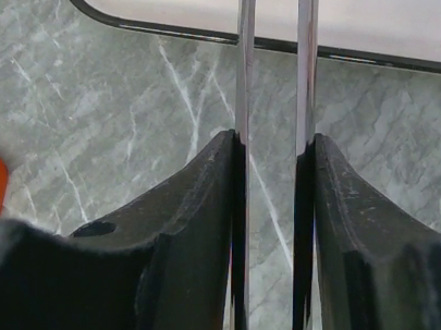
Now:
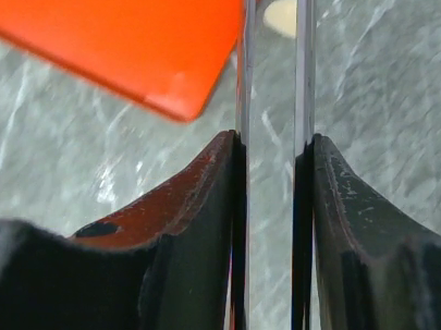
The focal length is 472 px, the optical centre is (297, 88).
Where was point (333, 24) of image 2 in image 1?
hidden
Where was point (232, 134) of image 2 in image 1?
on the gripper
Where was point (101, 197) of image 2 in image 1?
out of view
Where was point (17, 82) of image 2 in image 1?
out of view
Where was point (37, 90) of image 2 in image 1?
out of view
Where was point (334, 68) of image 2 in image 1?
out of view
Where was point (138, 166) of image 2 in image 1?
out of view
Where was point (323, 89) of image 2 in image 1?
out of view
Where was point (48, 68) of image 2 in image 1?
out of view
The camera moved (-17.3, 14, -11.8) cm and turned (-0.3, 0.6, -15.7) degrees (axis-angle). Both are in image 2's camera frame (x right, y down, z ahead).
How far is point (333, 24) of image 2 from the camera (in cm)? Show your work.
In image 1: hidden, so can't triangulate
Depth by eye ≈ 37.3 cm
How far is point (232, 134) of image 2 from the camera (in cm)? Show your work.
In image 1: it moves with the camera, so can't triangulate
Depth by eye ≈ 14.0 cm
